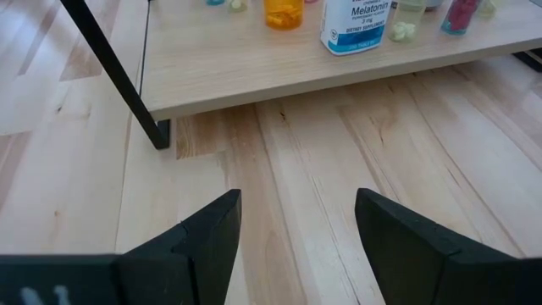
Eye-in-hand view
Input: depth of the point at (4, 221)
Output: About 21.0 cm
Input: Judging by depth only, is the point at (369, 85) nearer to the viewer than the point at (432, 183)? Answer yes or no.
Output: No
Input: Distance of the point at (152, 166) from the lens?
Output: About 23.7 cm
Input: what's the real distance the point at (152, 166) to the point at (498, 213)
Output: About 27.4 cm
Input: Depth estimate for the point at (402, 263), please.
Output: About 7.4 cm
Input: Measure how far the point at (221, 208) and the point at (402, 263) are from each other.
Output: About 5.4 cm
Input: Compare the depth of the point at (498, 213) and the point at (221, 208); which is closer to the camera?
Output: The point at (221, 208)
